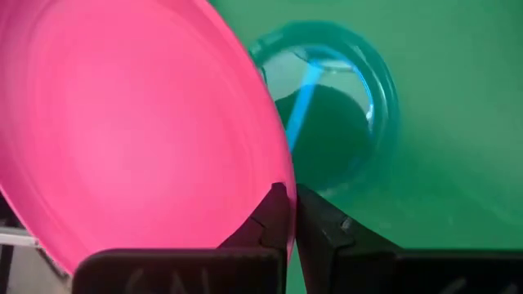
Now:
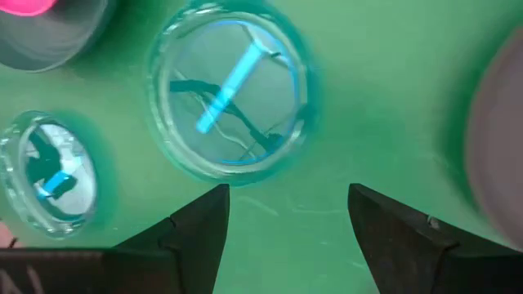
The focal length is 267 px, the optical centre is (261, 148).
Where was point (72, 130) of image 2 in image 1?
hidden
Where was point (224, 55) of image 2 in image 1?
[286, 86]
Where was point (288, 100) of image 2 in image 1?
[362, 101]
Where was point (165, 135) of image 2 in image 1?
hidden
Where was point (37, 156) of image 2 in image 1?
hidden
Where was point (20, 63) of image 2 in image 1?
hidden
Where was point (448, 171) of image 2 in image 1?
out of view
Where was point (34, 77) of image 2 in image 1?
hidden
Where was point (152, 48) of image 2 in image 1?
hidden
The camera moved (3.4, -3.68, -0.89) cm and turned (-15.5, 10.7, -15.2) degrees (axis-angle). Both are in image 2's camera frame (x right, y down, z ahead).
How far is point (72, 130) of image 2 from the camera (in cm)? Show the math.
In image 1: hidden, so can't triangulate
Estimated depth ≈ 30.1 cm
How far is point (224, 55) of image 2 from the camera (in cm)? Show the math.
In image 1: (286, 86)
Lens distortion: small
Without the rotation = (286, 86) rotated by (15.5, -10.7, 15.2) degrees = (263, 7)
Parallax in y = 7 − 55 = -48 px
Pixels from centre = 7 − 148 = -141 px
Depth = (focal length × move down − pixels from centre × move ahead) ÷ parallax = (267 × (-3.68) − (-141) × (-0.89)) ÷ (-48) = (-982.56 − 125.49) ÷ (-48) = -1108.05 ÷ (-48) = 23.1 cm
